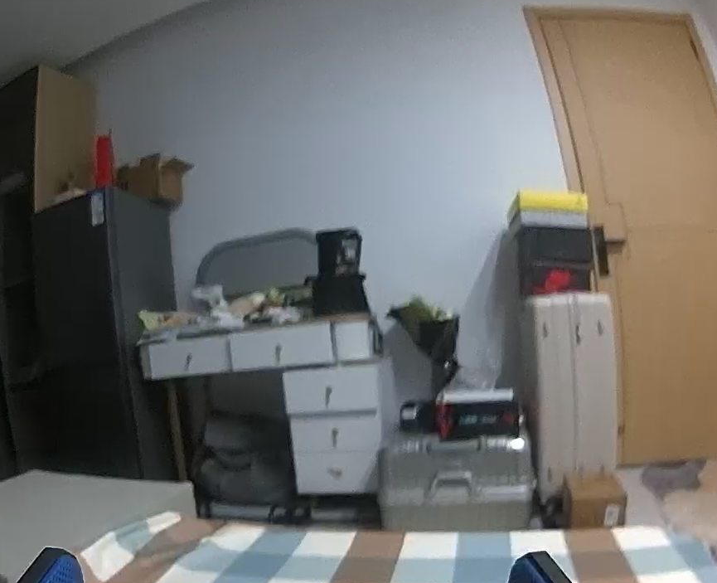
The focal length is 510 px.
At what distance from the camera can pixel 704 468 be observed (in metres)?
1.778

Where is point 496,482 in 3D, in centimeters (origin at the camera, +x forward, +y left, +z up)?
(139.0, -41.7, -54.0)

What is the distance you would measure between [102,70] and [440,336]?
2482 mm

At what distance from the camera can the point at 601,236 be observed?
6.721 ft

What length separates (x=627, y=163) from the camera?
2034 millimetres

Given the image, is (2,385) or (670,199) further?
(2,385)

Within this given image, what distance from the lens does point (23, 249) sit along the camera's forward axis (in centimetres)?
220.0

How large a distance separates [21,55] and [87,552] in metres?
2.942

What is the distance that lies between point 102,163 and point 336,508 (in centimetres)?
197.9

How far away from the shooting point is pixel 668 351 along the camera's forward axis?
1954 mm

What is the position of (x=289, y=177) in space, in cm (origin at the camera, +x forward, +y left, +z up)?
(234.6, 30.7, 54.3)

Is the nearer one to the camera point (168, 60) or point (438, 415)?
point (438, 415)

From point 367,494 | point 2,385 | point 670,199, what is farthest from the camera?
point 2,385

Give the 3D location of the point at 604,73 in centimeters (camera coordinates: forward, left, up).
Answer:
(206.6, -116.0, 108.0)

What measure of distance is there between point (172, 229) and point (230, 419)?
1028 millimetres

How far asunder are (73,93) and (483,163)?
87.28 inches

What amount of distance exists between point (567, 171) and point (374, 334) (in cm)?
113.3

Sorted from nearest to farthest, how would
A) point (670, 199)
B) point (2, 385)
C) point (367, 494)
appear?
1. point (367, 494)
2. point (670, 199)
3. point (2, 385)

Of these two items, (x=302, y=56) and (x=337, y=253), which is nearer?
(x=337, y=253)

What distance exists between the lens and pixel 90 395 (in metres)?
1.967

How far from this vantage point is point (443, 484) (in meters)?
1.426

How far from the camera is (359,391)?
5.777ft

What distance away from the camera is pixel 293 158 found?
2347mm
